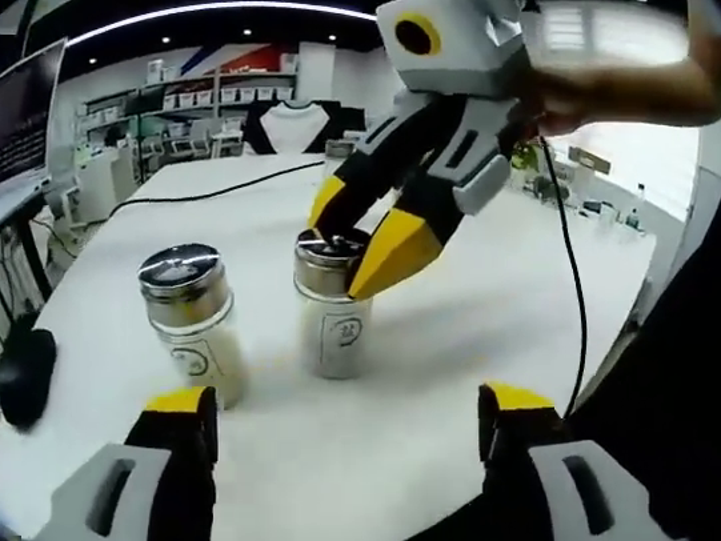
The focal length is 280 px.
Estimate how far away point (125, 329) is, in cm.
17.8
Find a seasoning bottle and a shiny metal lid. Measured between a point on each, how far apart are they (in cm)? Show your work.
Seasoning bottle: at (333, 319), depth ≈ 14.6 cm
Shiny metal lid: at (324, 263), depth ≈ 13.4 cm
Gap in the image plane ≈ 3.0 cm
Depth gap = 14.6 − 13.4 = 1.2 cm
Straight-line distance = √(gap in the image plane² + depth gap²) = √(3.0² + 1.2²) = 3.2 cm
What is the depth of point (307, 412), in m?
0.148
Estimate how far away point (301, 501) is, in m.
0.099
